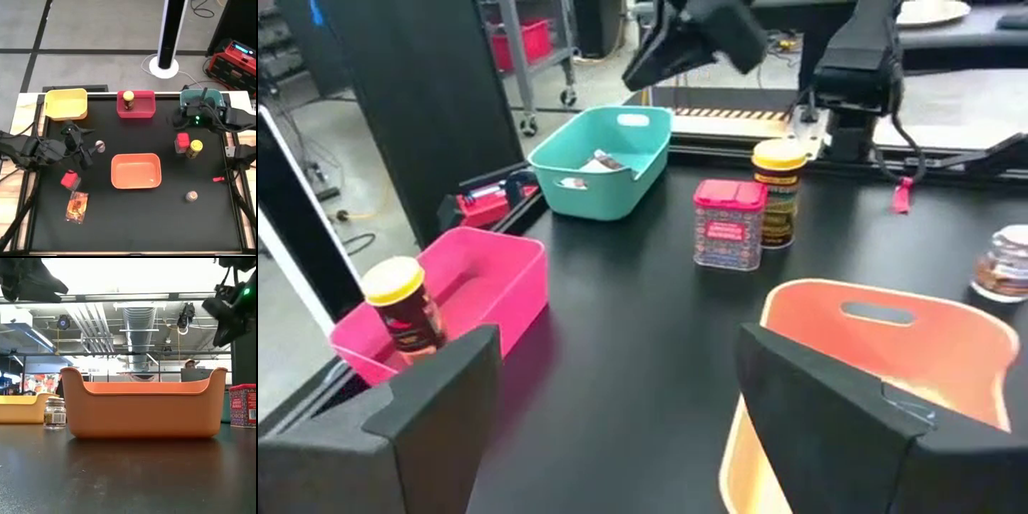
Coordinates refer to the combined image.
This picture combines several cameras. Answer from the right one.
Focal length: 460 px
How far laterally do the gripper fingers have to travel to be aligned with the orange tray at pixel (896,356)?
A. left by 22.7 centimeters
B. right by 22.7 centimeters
B
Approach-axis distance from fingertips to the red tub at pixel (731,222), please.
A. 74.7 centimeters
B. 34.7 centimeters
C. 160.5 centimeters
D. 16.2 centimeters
B
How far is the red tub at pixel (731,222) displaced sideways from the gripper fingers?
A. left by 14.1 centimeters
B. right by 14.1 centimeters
B
